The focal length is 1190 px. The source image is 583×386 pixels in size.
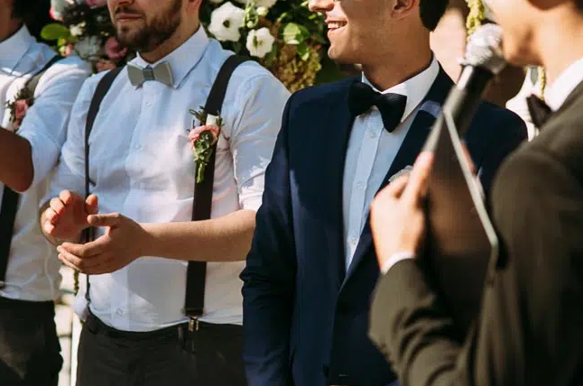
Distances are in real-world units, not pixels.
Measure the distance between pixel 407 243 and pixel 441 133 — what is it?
156mm

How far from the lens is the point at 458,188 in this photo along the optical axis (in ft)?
4.99

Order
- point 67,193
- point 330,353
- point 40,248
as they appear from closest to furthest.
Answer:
point 330,353, point 67,193, point 40,248

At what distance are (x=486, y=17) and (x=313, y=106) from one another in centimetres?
83

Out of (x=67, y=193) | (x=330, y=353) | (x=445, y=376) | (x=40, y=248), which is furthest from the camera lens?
(x=40, y=248)

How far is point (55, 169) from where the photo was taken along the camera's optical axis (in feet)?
12.1

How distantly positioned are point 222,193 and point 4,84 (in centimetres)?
97

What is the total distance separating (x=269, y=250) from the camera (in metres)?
2.63

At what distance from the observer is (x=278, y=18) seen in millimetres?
3792

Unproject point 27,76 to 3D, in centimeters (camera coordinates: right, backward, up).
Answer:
(-85, -382, 37)

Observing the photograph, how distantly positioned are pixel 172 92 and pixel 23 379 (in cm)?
102

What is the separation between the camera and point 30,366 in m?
3.66

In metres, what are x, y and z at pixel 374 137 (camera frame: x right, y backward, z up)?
(0.18, -2.55, 0.12)

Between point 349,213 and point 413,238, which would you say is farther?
point 349,213

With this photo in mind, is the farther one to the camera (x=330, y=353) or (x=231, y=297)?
(x=231, y=297)

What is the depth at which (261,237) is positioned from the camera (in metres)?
2.66

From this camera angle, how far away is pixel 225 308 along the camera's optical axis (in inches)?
130

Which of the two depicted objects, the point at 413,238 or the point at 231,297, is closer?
the point at 413,238

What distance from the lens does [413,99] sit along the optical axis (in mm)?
2594

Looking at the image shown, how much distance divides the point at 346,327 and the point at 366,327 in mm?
44

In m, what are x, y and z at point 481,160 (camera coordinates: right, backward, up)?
(0.39, -2.40, 0.06)

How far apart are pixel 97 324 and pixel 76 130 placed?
0.59 meters

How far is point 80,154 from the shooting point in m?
3.48
